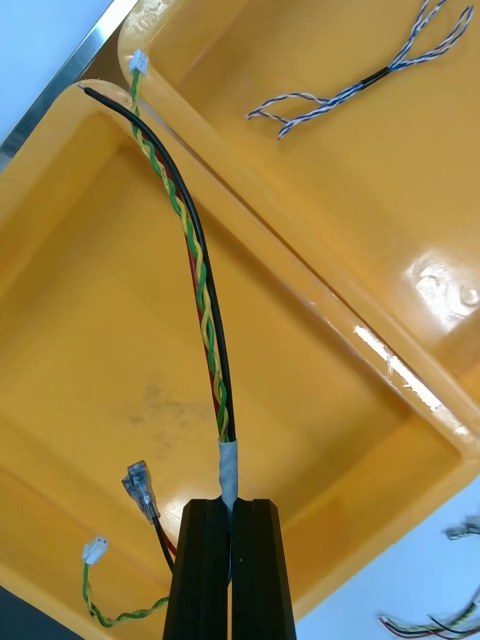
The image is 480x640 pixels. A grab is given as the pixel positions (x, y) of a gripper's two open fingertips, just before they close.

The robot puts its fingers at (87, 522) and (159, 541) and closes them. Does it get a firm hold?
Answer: No

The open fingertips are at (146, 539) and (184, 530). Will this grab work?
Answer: No

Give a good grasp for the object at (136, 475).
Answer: [[132, 507], [173, 498]]

